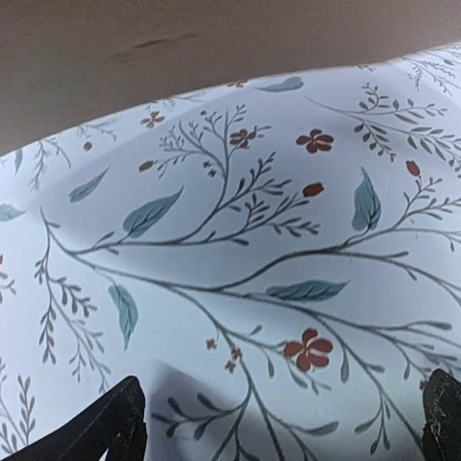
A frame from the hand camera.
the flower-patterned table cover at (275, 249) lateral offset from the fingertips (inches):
0.1 to the left
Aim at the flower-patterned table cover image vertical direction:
up
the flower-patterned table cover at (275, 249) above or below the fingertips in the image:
above
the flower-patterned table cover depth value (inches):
5.0
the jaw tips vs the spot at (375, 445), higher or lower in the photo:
higher
